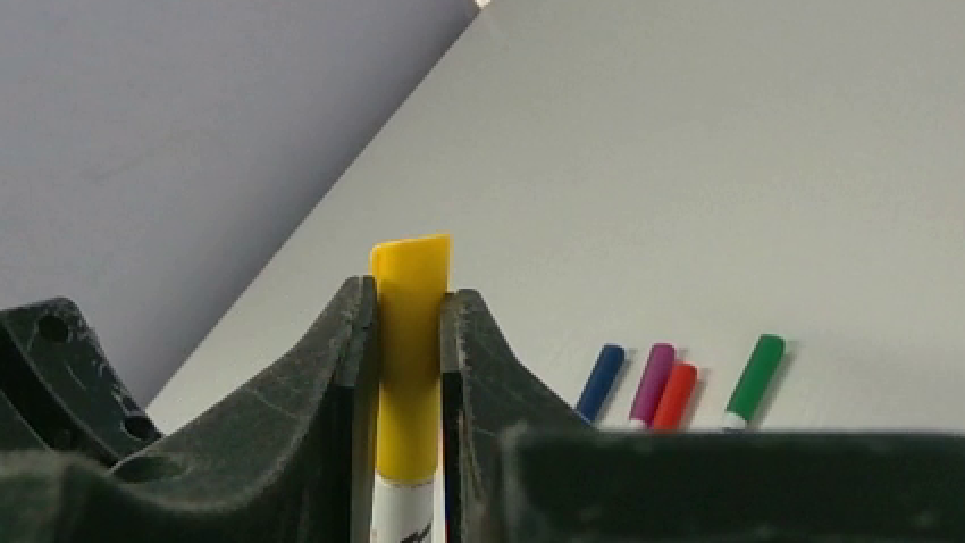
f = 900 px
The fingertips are 24.5 cm off the tabletop.
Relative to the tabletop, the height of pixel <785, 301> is 0.0 cm.
